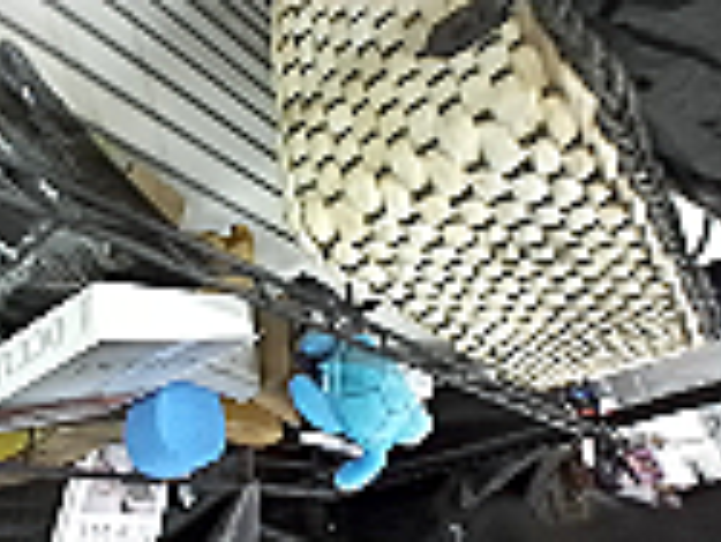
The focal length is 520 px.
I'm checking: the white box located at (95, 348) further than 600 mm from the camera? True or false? false
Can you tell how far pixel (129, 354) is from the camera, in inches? 15.9 in
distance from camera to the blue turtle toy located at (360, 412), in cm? 65.0 cm
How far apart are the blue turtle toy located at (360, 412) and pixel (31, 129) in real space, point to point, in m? 0.467 m
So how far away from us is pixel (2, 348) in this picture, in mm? 406 mm
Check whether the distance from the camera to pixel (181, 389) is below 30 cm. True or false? false
